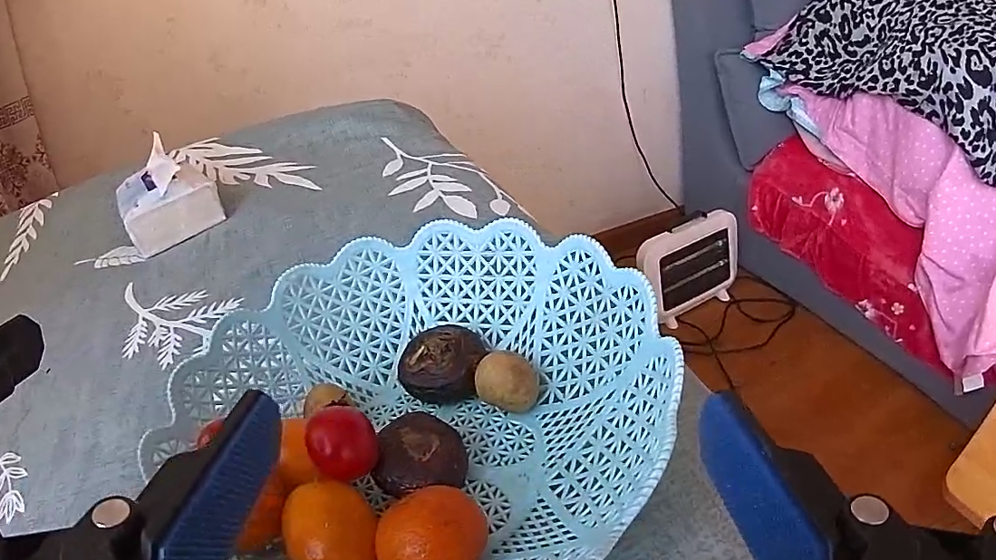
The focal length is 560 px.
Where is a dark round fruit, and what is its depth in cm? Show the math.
Location: (438, 360)
Edge pixels: (402, 353), (474, 373)
Size in the image = sqrt((474 - 402)^2 + (373 - 353)^2) = 75 px
Physical size: about 3.4 cm
Distance = focal length * physical size / size in the image = 560 * 3.4 / 75 = 25.4 cm
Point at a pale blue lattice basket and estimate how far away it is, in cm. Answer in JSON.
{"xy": [564, 474], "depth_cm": 20.2}
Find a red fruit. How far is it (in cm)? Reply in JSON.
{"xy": [343, 445], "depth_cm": 18.9}
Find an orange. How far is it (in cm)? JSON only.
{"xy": [433, 535], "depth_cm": 16.1}
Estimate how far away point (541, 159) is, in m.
1.52
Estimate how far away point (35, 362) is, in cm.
13.1
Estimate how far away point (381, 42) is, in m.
1.25
